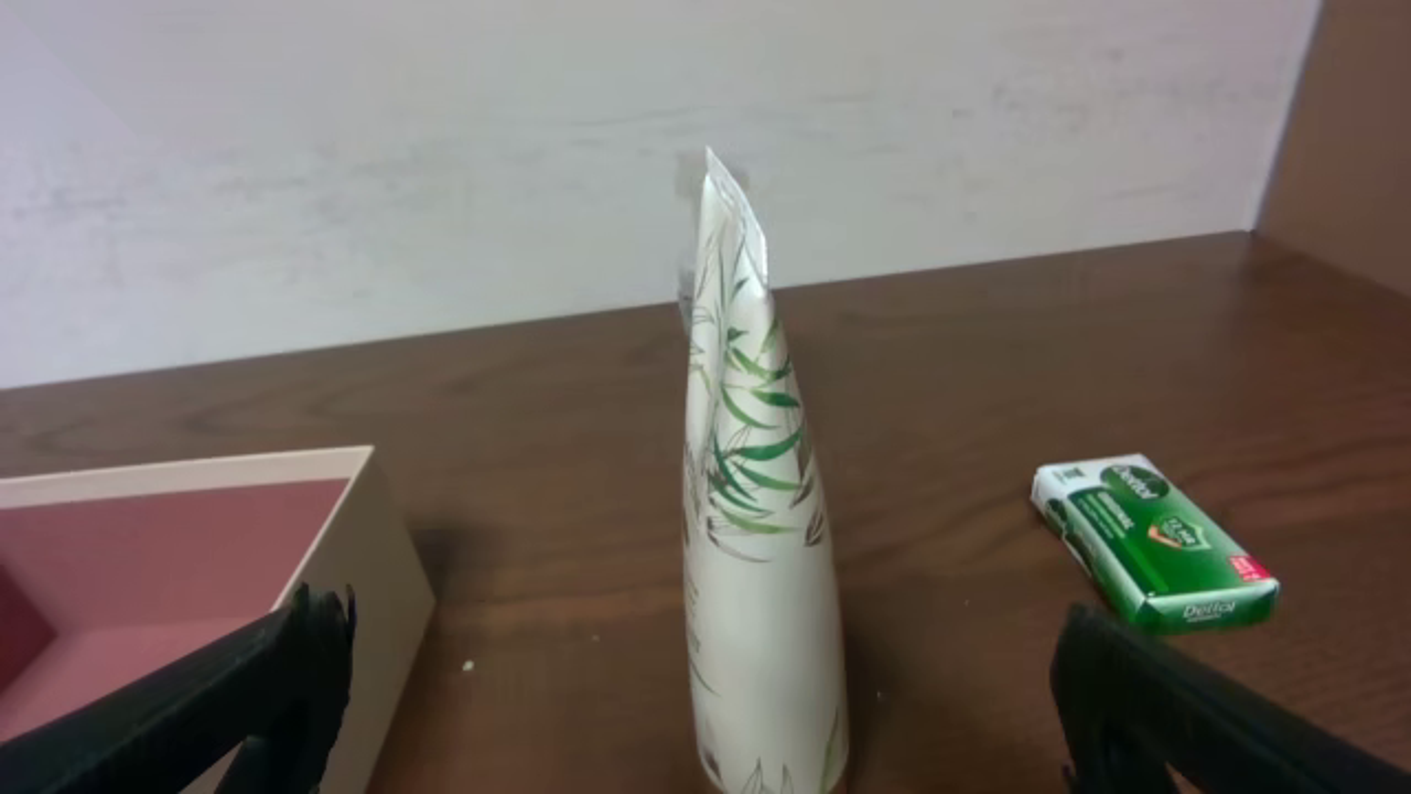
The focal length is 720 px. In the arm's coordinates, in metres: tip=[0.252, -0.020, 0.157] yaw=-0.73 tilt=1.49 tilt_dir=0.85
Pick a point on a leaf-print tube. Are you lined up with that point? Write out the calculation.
Leaf-print tube: pixel (761, 585)
Spot straight below the gripper: below the picture
Gap right in the picture ≈ 0.007 m
Gap up in the picture ≈ 0.065 m
Picture right, in the arm's axes = (cos(yaw), sin(yaw)) = (cos(-0.73), sin(-0.73)) = (0.745, -0.667)
Picture up, in the arm's axes = (-sin(yaw), cos(yaw)) = (0.667, 0.745)
Move = gap right × picture right + gap up × picture up = 0.007 × (0.745, -0.667) + 0.065 × (0.667, 0.745) = (0.049, 0.044) m
Goal = tip + move = (0.252, -0.020) + (0.049, 0.044) = (0.301, 0.024) m
Distance to move = √(0.049² + 0.044²) = 0.066 m
Lined up (within 0.02 m)? 0.066 ≥ 0.02, so no
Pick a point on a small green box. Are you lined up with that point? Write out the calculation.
Small green box: pixel (1178, 576)
Spot straight below the gripper: below the picture
Gap right in the picture ≈ 0.165 m
Gap up in the picture ≈ 0.141 m
Picture right, in the arm's axes = (cos(yaw), sin(yaw)) = (cos(-0.73), sin(-0.73)) = (0.745, -0.667)
Picture up, in the arm's axes = (-sin(yaw), cos(yaw)) = (0.667, 0.745)
Move = gap right × picture right + gap up × picture up = 0.165 × (0.745, -0.667) + 0.141 × (0.667, 0.745) = (0.217, -0.005) m
Goal = tip + move = (0.252, -0.020) + (0.217, -0.005) = (0.469, -0.025) m
Distance to move = √(0.217² + (-0.005)²) = 0.217 m
Lined up (within 0.02 m)? 0.217 ≥ 0.02, so no
